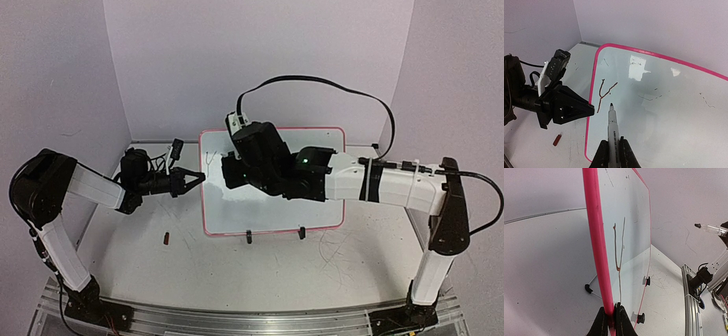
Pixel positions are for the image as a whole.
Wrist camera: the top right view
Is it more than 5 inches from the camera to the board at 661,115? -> yes
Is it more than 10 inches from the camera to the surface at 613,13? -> yes
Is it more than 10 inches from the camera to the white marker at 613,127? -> no
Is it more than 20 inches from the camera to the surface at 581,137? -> no
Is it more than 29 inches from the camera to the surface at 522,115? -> no
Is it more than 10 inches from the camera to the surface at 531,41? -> yes
